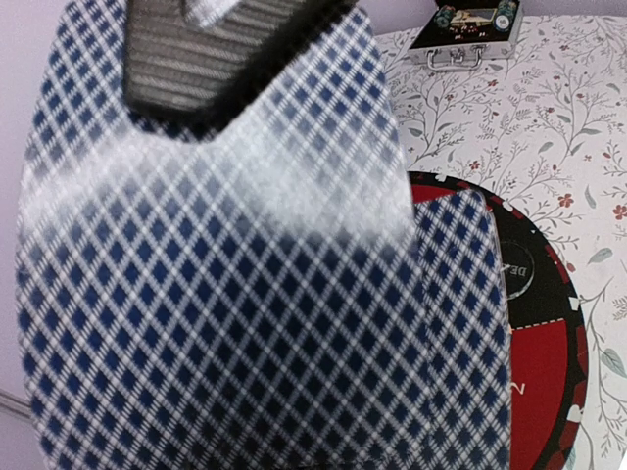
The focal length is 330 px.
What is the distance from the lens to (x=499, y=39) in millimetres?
438

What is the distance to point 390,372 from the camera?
0.049 meters

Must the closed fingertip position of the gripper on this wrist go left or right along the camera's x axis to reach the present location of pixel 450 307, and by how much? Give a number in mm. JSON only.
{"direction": "right", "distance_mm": 23}

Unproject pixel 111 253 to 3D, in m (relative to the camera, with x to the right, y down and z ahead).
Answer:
(-0.028, 0.003, 0.041)

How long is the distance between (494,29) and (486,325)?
649mm

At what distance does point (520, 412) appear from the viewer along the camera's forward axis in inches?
7.89

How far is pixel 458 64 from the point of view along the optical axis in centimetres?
50.4

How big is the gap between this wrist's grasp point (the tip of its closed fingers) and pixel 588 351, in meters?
0.249

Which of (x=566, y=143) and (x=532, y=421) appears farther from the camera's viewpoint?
(x=566, y=143)

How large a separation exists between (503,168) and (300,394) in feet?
1.255

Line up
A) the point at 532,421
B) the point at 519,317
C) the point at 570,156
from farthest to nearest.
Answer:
the point at 570,156
the point at 519,317
the point at 532,421

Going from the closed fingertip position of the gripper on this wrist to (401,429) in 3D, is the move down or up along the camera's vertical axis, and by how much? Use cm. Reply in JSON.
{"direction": "up", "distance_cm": 1.9}

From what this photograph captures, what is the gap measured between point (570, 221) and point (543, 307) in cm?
9.6

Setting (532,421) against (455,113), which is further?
(455,113)

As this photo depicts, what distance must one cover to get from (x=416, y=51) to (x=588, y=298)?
1.699 feet

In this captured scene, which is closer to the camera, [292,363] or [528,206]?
[292,363]

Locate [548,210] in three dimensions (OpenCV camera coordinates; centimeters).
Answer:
(24.3, -2.1, 28.3)

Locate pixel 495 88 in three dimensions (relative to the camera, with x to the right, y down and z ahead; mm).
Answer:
(278, -214, 421)

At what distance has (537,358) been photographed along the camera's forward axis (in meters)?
0.217

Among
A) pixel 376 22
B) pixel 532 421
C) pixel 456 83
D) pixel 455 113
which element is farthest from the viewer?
pixel 376 22

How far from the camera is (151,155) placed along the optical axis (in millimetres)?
44

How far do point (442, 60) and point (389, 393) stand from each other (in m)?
0.624

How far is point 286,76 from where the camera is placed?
49 mm

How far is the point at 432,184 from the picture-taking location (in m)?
0.386

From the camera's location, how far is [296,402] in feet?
0.157

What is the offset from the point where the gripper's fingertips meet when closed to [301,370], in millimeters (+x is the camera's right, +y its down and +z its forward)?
(-2, -30, -45)

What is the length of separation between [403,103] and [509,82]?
0.183 metres
